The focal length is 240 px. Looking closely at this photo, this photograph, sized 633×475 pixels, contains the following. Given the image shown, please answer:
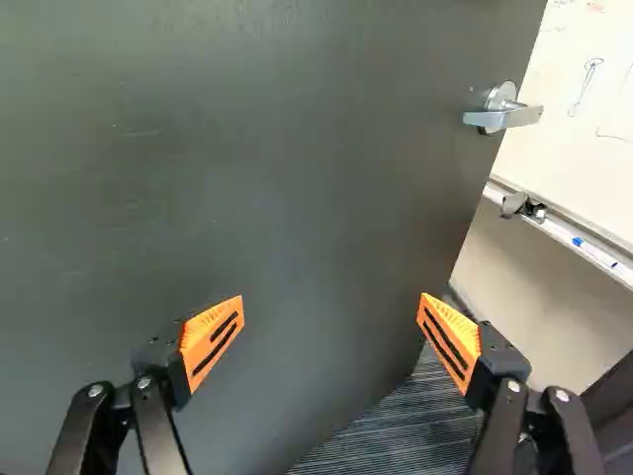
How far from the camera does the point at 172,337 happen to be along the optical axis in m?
0.128

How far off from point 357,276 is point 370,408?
2.493 feet

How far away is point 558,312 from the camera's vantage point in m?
0.829

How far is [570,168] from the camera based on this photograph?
66.9 cm

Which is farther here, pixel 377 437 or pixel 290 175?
pixel 377 437

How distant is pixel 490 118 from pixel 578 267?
778mm

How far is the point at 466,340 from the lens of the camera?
0.413 ft

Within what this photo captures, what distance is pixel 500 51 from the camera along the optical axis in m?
0.330

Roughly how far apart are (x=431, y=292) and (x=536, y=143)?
2.062 feet

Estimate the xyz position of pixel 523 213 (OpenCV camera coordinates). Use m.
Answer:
(0.644, -0.112, 0.759)

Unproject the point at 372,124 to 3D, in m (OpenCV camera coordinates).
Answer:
(0.058, -0.152, 0.289)

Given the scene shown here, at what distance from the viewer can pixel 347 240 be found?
0.375 metres

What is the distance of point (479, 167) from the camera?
1.493 feet

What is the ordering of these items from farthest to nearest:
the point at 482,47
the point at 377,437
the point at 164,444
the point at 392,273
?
the point at 377,437 > the point at 392,273 > the point at 482,47 > the point at 164,444

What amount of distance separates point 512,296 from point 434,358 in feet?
1.430

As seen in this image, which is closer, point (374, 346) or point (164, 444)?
point (164, 444)

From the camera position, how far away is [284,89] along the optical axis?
22.5 centimetres

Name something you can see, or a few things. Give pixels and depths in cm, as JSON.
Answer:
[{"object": "whiteboard", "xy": [579, 89], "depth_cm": 61.7}]
